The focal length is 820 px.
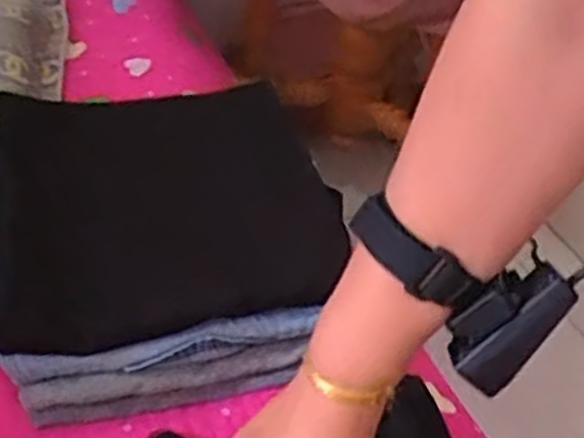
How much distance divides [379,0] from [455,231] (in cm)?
58.1

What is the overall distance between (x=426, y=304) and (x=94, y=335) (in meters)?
0.249

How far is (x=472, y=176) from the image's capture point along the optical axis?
1.195 feet

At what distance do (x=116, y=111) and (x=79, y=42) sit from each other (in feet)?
0.965

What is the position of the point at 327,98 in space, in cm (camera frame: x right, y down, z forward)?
(5.3, -18.0, 123.2)

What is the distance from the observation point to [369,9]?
0.946 m

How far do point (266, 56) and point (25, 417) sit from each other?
0.830m

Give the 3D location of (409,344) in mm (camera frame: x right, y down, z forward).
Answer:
(58, 62, 407)

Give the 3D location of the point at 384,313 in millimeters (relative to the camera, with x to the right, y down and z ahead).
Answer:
(45, 46, 398)

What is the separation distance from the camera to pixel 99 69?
2.987 feet

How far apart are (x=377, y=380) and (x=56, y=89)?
603mm

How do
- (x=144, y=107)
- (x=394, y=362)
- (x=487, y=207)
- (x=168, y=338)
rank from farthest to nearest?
(x=144, y=107)
(x=168, y=338)
(x=394, y=362)
(x=487, y=207)

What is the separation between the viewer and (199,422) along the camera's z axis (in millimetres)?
592

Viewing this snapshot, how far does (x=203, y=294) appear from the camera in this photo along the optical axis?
0.574m

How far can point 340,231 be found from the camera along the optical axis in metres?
0.620

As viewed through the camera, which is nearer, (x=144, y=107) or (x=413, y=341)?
(x=413, y=341)

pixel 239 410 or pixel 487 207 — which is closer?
pixel 487 207

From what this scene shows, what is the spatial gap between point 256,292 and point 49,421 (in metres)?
0.169

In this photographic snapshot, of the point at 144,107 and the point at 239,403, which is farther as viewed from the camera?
the point at 144,107

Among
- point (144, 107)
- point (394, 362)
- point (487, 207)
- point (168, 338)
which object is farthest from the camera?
point (144, 107)

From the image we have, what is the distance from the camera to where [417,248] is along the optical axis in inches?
15.08

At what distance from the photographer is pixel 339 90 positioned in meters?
1.236

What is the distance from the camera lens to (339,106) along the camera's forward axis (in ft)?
3.990
